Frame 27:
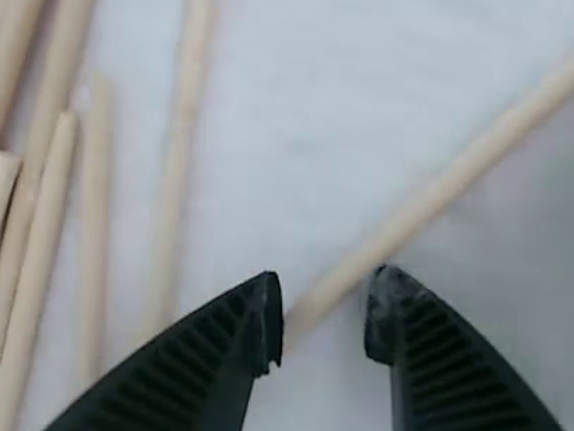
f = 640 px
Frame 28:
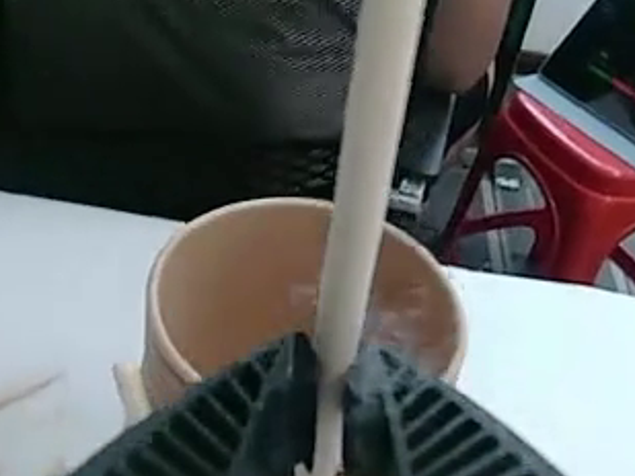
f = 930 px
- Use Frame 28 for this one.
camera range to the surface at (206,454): 4.3in
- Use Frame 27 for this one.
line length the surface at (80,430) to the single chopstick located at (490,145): 3.8in
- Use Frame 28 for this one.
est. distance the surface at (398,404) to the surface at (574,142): 44.0in
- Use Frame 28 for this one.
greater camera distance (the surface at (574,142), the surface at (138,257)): the surface at (574,142)
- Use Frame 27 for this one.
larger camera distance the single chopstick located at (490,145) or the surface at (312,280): the surface at (312,280)
